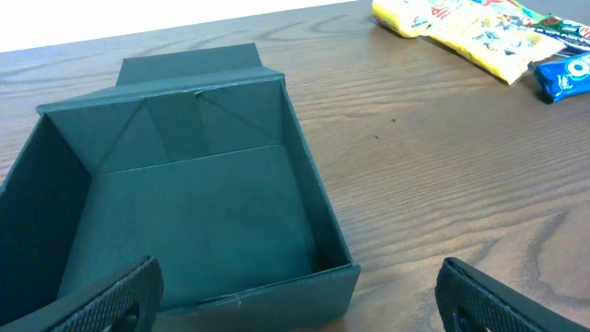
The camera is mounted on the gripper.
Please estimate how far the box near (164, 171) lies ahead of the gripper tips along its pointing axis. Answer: That'd be 191 millimeters.
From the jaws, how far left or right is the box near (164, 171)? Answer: I'd say 131 millimeters left.
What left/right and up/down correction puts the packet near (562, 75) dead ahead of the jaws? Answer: Shift it 319 millimeters right and 14 millimeters up.
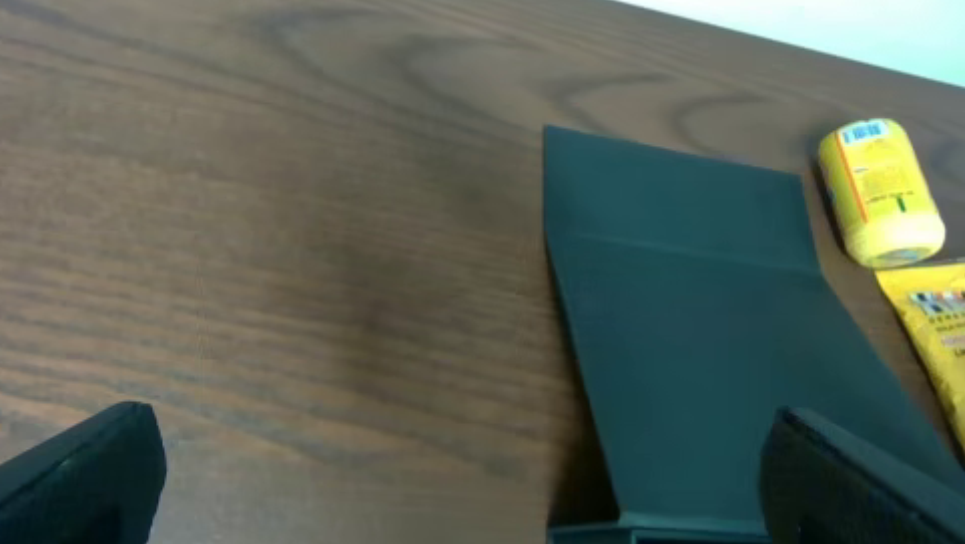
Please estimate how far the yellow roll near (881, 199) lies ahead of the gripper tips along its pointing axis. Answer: That'd be 317 millimeters.
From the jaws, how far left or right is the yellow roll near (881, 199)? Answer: I'd say 281 millimeters right.
